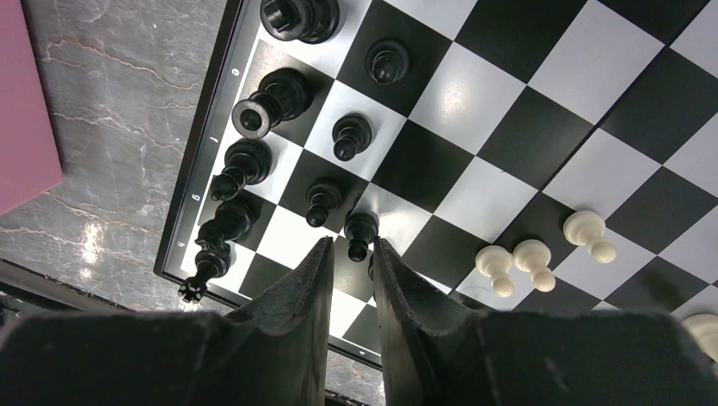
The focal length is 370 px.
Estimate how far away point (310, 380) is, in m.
0.069
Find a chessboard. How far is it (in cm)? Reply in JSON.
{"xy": [544, 120], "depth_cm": 13.7}
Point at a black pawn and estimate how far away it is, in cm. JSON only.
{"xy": [352, 135], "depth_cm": 13.8}
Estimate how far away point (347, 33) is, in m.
0.130
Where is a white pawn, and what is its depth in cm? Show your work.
Pixel: (584, 226)
Edges: (568, 217), (615, 251)
Span in the image = sqrt((615 - 568)^2 + (251 - 217)^2) = 58 px
Physical span: about 2.2 cm
Distance = focal length * physical span / span in the image = 370 * 2.2 / 58 = 14.0 cm
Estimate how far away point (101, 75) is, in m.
0.165
